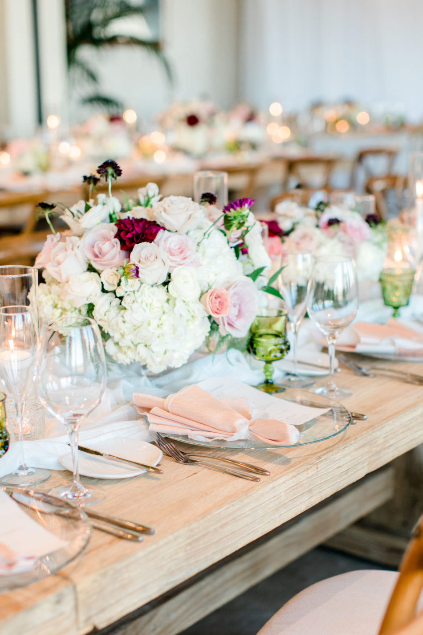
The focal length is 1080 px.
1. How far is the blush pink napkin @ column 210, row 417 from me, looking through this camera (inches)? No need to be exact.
Around 58 in.
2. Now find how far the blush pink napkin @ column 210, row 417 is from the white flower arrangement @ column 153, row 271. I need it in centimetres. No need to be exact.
Around 23 cm.
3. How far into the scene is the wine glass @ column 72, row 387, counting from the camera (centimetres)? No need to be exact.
Around 130 cm.
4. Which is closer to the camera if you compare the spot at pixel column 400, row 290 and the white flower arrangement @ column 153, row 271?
The white flower arrangement @ column 153, row 271.
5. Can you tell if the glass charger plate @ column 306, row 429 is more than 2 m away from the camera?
No.
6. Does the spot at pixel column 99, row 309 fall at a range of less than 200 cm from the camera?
Yes.
